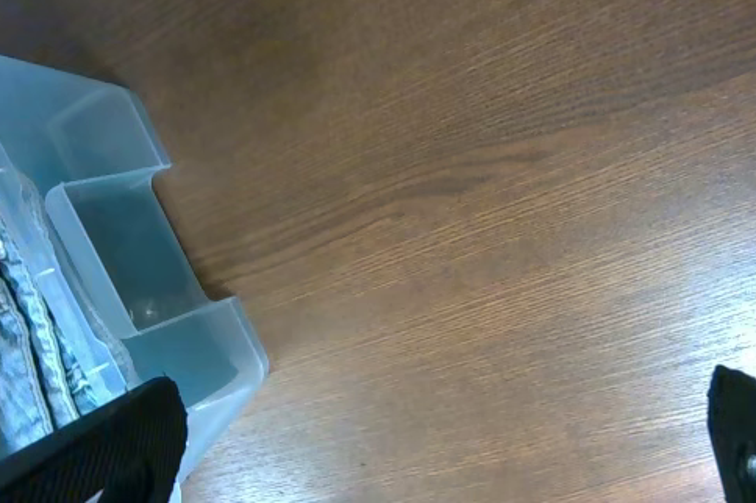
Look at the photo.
- Advance the TCP 43 centimeters along its approach direction: would it remain short of the container located at <91, 180>?
- Nope.
- Based on this wrist cam shot, is the container located at <91, 180> left of where the TCP is now?
- Yep.
